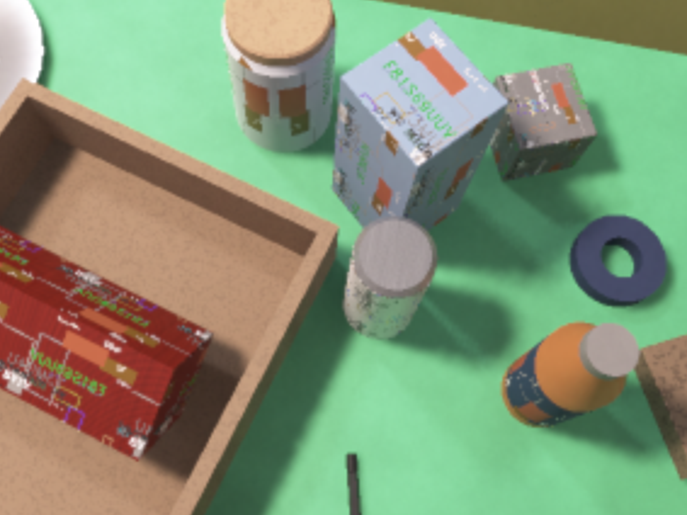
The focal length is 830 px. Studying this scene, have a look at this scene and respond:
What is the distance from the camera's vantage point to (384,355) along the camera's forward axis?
24.92 inches

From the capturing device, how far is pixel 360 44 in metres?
0.710

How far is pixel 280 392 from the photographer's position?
0.622 meters

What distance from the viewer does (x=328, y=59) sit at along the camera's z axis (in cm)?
57.0

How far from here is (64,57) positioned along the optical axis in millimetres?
695

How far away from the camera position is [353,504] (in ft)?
1.950
